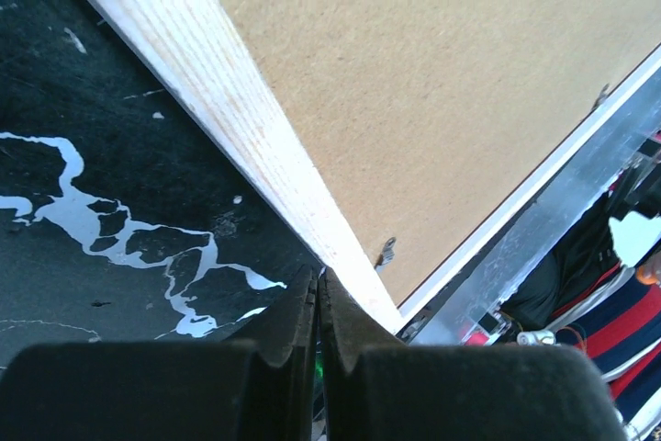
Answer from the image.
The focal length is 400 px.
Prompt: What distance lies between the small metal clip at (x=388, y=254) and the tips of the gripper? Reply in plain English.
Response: The small metal clip at (x=388, y=254) lies roughly 71 millimeters from the fingertips.

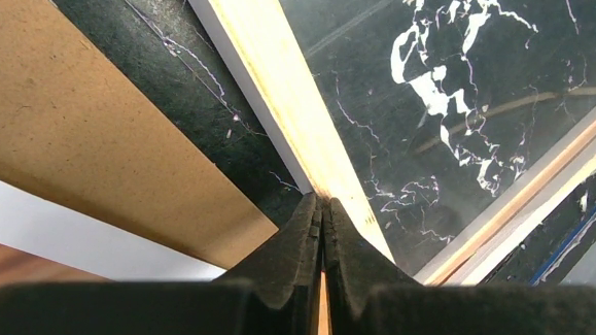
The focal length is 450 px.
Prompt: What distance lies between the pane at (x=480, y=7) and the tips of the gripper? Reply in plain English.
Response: The pane at (x=480, y=7) lies roughly 102 millimeters from the fingertips.

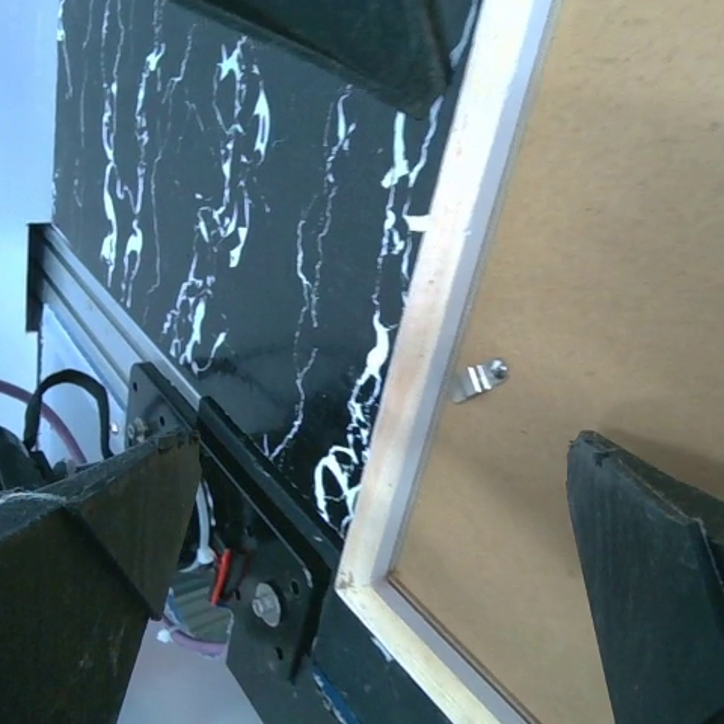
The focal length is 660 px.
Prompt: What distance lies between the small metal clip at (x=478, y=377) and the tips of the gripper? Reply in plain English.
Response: The small metal clip at (x=478, y=377) lies roughly 46 millimeters from the fingertips.

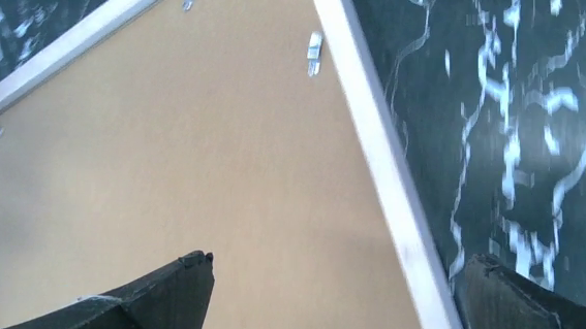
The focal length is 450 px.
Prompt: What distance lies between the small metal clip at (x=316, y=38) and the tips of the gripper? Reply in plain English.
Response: The small metal clip at (x=316, y=38) lies roughly 168 millimeters from the fingertips.

